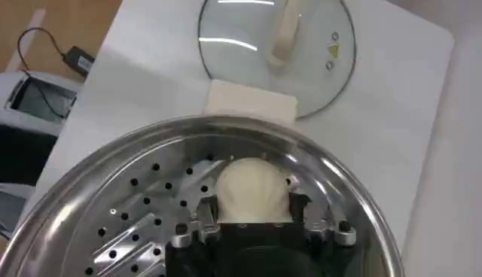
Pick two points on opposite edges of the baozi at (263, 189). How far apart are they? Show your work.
Actual size ~ 6.0 cm
Edges: (215, 191), (290, 189)
Size in the image = sqrt((290 - 215)**2 + (191 - 189)**2) = 75 px
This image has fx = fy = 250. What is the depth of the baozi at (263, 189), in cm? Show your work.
Depth = focal length * actual size / size in the image = 250 * 6.0 / 75 = 20.0 cm
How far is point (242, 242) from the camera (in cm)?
11.8
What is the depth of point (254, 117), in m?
0.201
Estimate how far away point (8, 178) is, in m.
0.725
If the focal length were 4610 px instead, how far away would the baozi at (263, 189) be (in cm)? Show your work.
Depth = focal length * actual size / size in the image = 4610 * 6.0 / 75 = 368.8 cm
